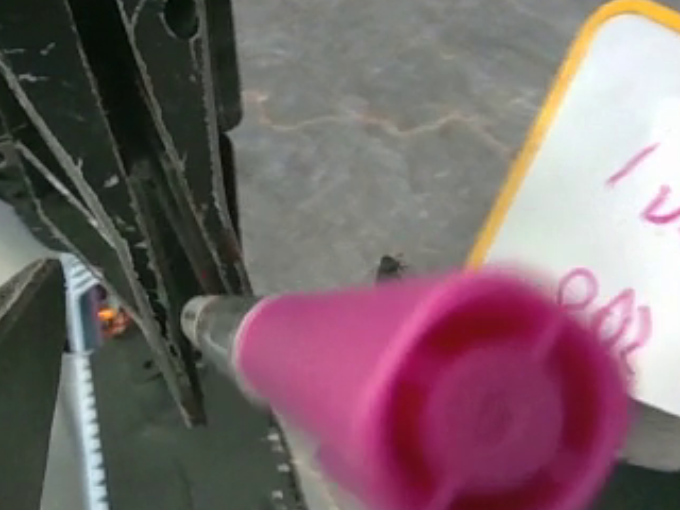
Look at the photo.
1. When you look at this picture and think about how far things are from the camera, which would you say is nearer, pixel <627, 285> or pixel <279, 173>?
pixel <627, 285>
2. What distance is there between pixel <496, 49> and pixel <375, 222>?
13.5 centimeters
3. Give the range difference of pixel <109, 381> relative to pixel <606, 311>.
21.9 centimeters
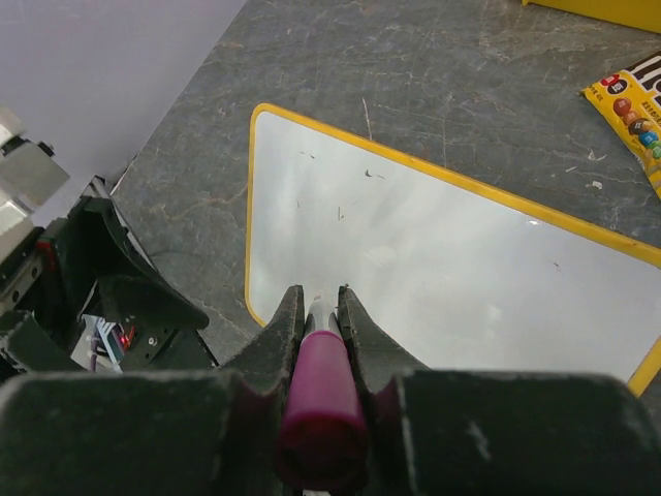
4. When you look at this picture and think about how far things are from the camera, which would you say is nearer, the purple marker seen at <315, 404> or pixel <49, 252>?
the purple marker seen at <315, 404>
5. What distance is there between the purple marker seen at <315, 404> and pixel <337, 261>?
23.2 centimeters
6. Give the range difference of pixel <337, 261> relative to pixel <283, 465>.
23.1 centimeters
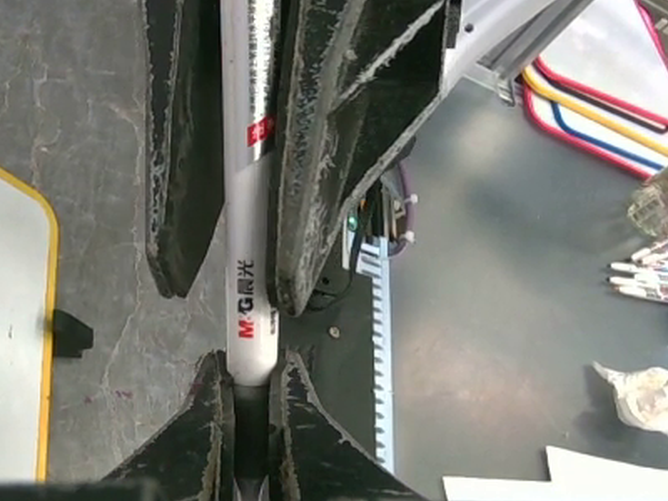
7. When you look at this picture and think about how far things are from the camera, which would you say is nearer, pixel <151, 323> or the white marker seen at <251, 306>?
the white marker seen at <251, 306>
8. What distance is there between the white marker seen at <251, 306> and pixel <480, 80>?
72.2 centimeters
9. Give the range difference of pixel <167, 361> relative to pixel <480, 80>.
-38.2 centimeters
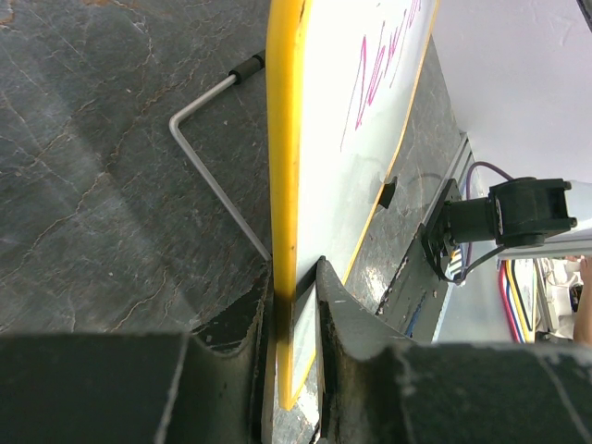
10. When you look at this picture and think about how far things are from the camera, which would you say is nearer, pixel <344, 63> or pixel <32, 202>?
pixel <344, 63>
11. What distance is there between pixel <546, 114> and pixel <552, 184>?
30.7 centimeters
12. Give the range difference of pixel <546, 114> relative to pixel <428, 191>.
14.1 centimeters
